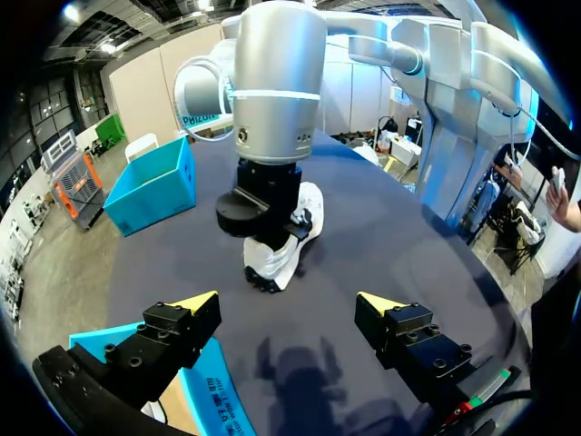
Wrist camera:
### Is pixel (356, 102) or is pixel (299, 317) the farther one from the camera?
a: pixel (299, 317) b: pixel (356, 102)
b

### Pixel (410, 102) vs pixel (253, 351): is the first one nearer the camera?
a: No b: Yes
a

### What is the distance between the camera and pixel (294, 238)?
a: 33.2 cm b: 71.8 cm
a

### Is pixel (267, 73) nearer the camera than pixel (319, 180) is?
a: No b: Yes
b

